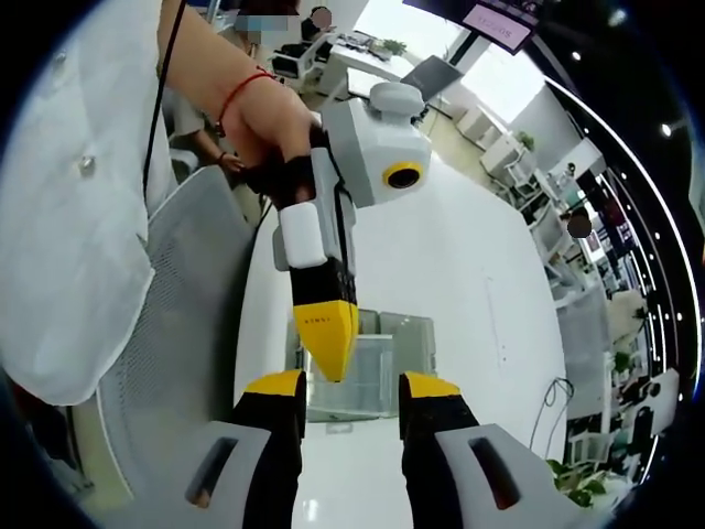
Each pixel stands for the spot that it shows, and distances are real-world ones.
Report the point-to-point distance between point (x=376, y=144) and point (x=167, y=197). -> Going straight from point (x=376, y=144) to point (x=167, y=197) covers 0.215 metres.
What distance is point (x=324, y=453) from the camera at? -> The camera's distance to point (x=324, y=453) comes out to 0.253 metres.
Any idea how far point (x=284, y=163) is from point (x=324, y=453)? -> Point (x=324, y=453) lies at a distance from point (x=284, y=163) of about 0.346 metres.
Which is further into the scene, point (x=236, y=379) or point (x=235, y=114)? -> Between point (x=236, y=379) and point (x=235, y=114), the more distant from the lens is point (x=236, y=379).
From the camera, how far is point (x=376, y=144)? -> Seen from the camera, point (x=376, y=144) lies at a depth of 0.118 metres.
